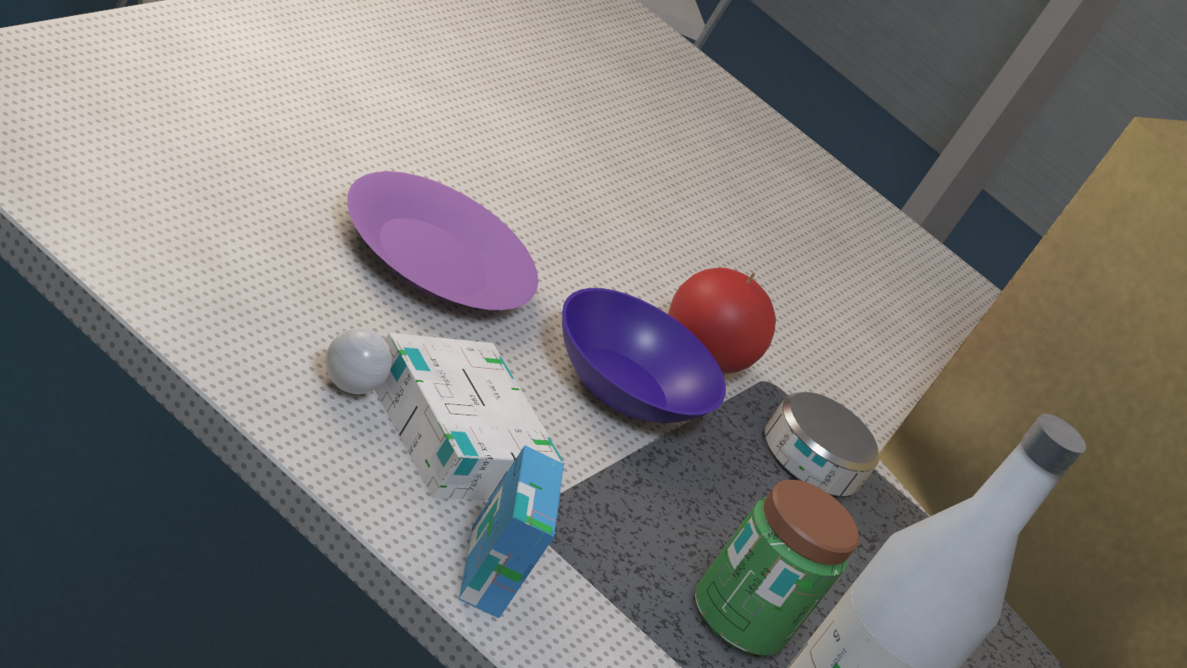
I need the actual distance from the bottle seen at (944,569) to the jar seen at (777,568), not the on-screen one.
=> Approximately 0.19 m
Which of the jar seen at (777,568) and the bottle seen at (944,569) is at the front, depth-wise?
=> The bottle
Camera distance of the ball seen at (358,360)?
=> Approximately 1.37 m
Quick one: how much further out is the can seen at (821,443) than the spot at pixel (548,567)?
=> Approximately 0.23 m
